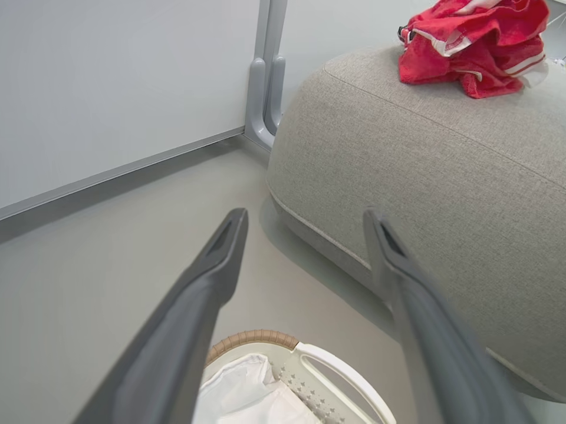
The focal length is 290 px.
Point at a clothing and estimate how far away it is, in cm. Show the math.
Position in the image: (469, 52)
Opposite edges: (404, 49), (543, 49)
Apparent span = 543 - 404 = 139 px
Real span ≈ 15.1 cm
Distance = focal length · real span / apparent span = 290 · 15.1 / 139 = 31.5 cm
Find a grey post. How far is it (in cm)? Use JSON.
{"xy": [265, 88], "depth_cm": 68.8}
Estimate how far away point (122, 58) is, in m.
0.411
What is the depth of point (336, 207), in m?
0.402
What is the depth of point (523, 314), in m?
0.311
